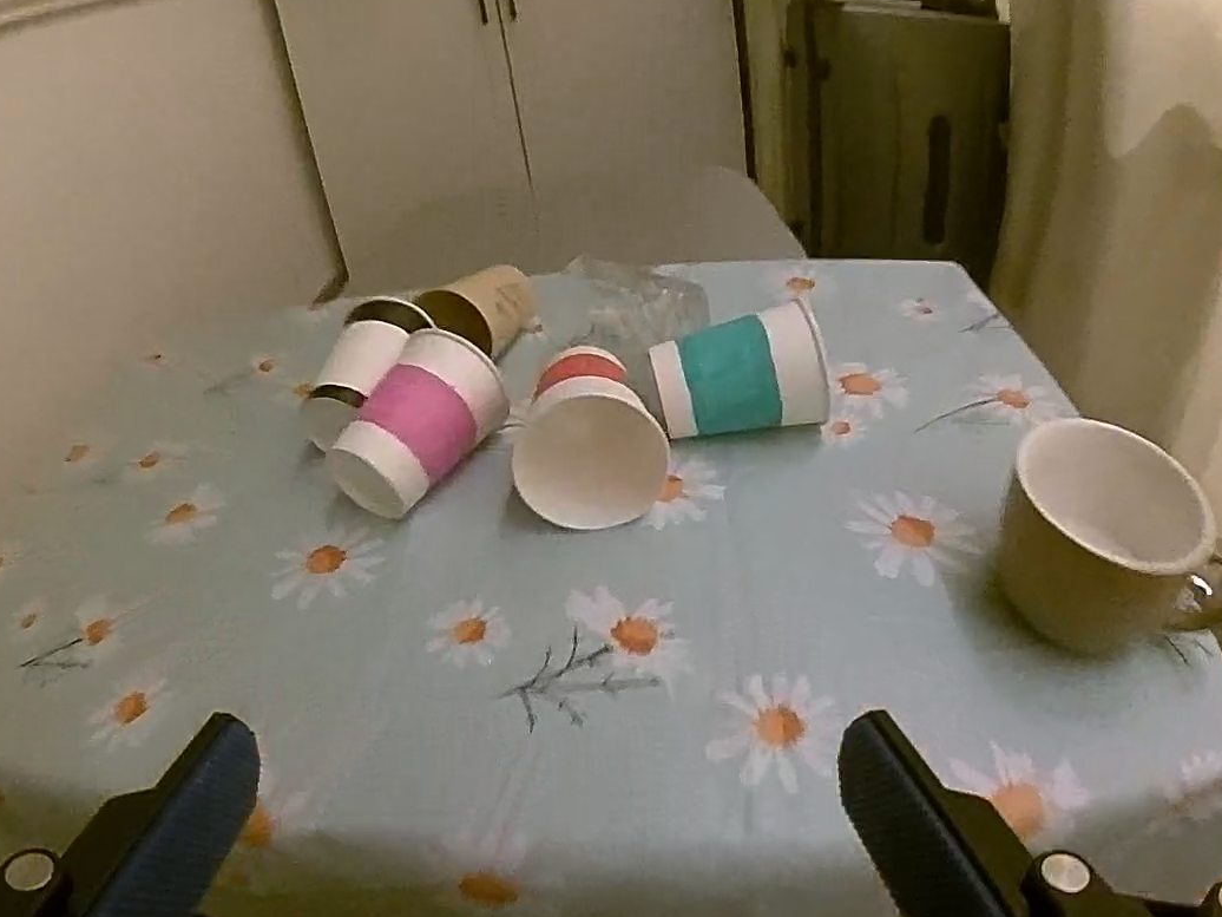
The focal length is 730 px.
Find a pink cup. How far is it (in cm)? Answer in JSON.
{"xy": [437, 401], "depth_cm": 38.4}
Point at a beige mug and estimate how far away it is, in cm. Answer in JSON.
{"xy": [1079, 551], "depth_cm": 21.8}
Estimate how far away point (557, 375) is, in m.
0.37
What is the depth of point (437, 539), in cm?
38.0
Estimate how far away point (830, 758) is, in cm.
25.0
